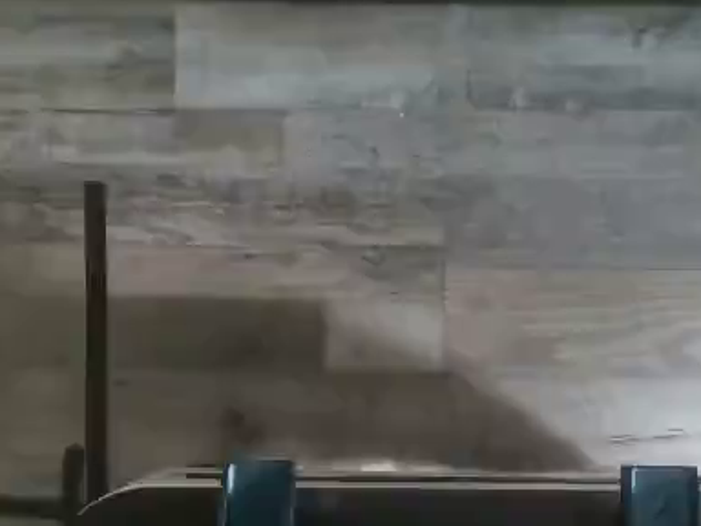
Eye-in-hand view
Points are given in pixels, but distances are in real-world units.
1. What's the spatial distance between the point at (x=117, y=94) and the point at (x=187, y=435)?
Best guess: 31.6 centimetres.
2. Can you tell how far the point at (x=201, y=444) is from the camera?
About 99.4 centimetres.
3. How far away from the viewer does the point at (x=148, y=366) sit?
I'd estimate 100.2 centimetres.
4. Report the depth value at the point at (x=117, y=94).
Somewhere near 101.6 centimetres.
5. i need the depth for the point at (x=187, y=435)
Somewhere near 99.6 centimetres.
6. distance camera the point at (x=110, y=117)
About 101.6 centimetres from the camera.
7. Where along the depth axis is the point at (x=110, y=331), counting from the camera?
Estimated at 100.6 centimetres.
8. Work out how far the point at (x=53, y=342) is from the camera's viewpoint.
100.7 centimetres, roughly.
